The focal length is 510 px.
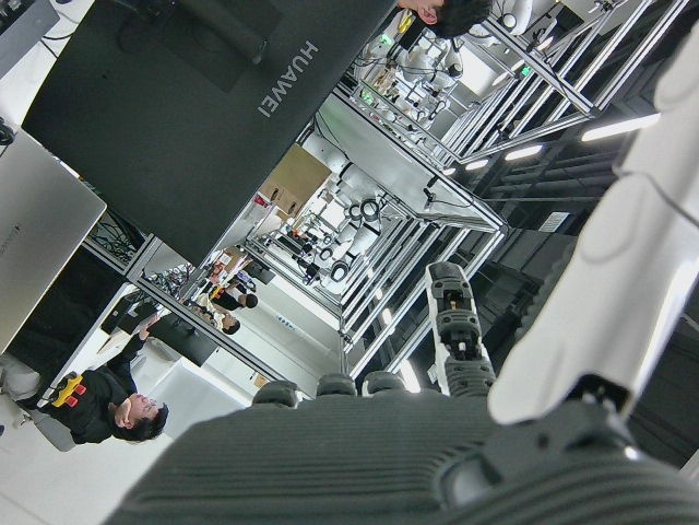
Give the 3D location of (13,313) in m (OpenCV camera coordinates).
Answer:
(-0.560, 0.078, 0.838)

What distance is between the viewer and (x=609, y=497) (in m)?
0.07

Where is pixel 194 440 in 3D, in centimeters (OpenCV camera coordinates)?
(-3.1, 3.5, 10.1)

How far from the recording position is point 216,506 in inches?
3.32

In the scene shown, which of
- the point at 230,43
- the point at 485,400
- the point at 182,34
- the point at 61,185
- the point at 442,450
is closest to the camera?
the point at 442,450

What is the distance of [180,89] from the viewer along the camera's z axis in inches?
25.52

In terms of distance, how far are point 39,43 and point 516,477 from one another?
95.5cm

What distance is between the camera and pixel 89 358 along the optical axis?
244.9 centimetres

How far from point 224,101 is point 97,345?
2.14 metres

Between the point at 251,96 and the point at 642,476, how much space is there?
64.1 centimetres

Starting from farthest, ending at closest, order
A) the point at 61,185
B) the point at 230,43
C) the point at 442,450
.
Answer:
the point at 61,185 → the point at 230,43 → the point at 442,450

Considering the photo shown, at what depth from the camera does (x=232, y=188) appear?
654 millimetres

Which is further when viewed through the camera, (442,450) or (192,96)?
(192,96)

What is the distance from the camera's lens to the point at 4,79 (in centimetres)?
75.8

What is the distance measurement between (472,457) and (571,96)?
95.69 inches

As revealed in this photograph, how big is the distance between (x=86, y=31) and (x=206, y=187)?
25.9 cm

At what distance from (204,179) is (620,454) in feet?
2.10

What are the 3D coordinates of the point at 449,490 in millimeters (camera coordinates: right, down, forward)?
(16, 36, 81)

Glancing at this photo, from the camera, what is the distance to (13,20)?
677 millimetres

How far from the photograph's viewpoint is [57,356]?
221.6cm

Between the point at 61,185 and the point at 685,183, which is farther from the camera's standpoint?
the point at 61,185

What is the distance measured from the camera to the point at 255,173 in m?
0.65

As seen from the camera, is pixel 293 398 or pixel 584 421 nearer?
pixel 584 421
